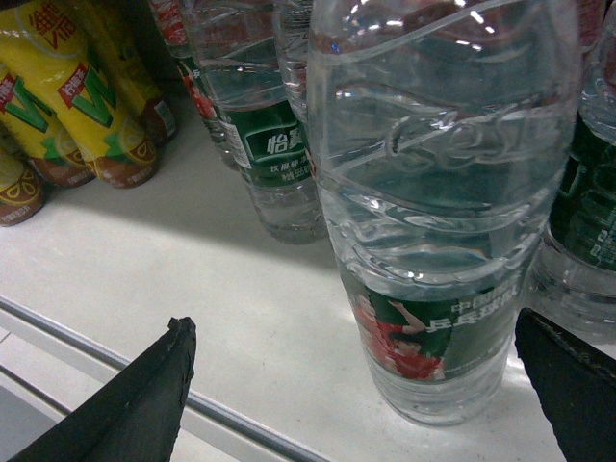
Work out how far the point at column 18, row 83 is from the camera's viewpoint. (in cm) Roughly 34 cm
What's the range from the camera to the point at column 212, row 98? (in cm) Roughly 22 cm
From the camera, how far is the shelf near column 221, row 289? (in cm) Roughly 28 cm
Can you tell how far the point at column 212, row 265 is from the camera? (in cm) Roughly 30 cm
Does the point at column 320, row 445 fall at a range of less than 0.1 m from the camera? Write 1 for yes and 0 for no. 0
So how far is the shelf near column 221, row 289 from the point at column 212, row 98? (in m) Roughly 0.13 m
